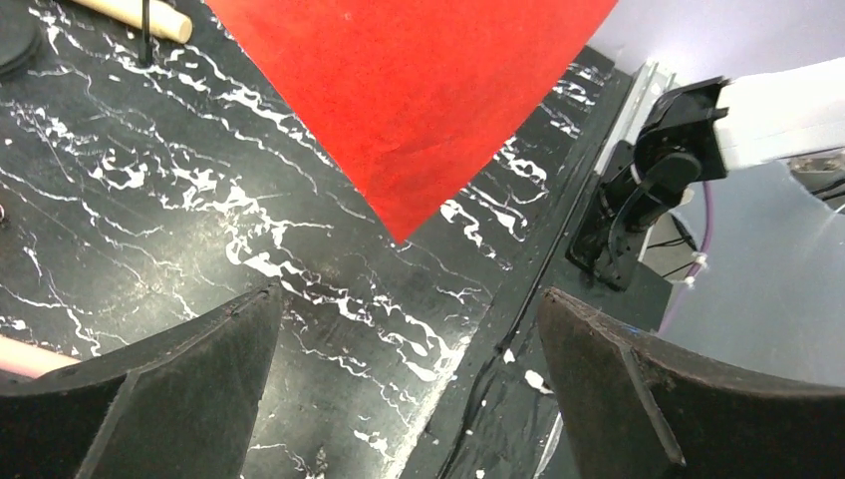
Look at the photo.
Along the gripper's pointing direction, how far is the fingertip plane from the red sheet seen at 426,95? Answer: 9.2 centimeters.
